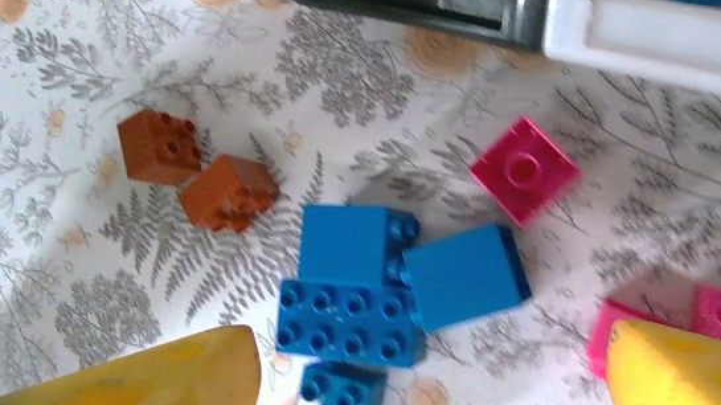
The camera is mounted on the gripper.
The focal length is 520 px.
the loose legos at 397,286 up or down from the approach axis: down
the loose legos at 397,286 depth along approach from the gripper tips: 9.7 cm
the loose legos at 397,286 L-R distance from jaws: left 1.2 cm
